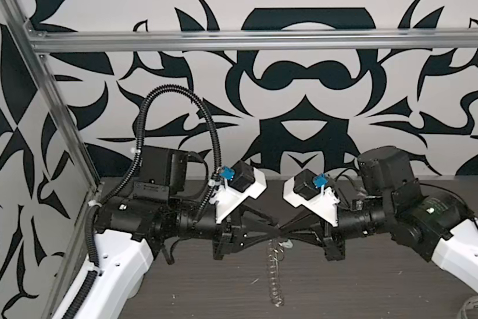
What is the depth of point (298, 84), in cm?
105.3
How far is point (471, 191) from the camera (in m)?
1.225
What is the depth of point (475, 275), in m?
0.522
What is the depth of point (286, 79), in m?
1.041
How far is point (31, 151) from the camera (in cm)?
98.7
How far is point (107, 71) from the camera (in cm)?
101.5
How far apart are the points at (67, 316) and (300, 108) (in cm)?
80.2
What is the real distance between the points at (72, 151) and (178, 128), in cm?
29.0
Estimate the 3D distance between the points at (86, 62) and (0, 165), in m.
0.301
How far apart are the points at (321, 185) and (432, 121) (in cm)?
66.4
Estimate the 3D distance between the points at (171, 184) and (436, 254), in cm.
36.3
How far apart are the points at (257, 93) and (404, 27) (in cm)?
36.0
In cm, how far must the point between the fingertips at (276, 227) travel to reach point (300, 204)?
9.3
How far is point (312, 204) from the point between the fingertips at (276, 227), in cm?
10.3
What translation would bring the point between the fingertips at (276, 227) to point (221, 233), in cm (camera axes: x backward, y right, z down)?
8.6, -7.5, 0.7
